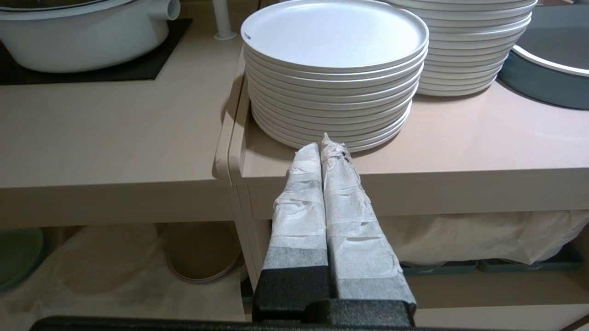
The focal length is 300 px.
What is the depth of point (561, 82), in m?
0.45
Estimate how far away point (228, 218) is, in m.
0.43
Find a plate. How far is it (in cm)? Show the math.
Location: (309, 42)
Edges: (242, 36), (428, 36)
Span in pixels = 428 - 242 = 186 px
Actual span ≈ 22.9 cm
Depth = focal length · actual span / span in pixels = 300 · 22.9 / 186 = 36.9 cm
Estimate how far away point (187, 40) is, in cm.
68.3
